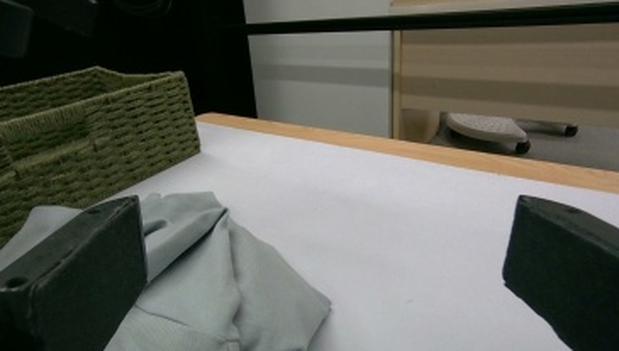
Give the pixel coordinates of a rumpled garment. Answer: (212, 292)
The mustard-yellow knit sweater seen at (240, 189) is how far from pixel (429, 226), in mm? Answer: Not in view
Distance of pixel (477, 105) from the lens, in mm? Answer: 1365
